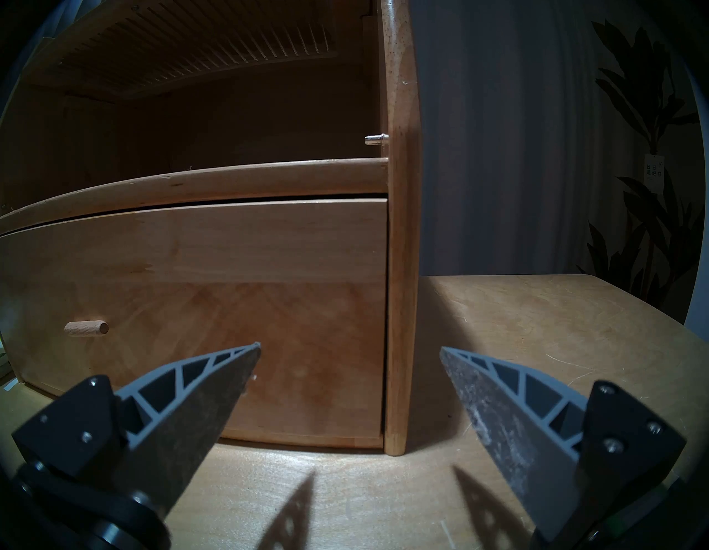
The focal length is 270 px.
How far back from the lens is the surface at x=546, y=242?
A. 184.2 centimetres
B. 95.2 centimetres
B.
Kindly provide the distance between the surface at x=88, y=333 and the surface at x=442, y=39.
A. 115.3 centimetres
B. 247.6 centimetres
A.
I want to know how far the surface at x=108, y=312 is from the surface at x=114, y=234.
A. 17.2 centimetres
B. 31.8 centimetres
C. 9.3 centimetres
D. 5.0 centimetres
D.
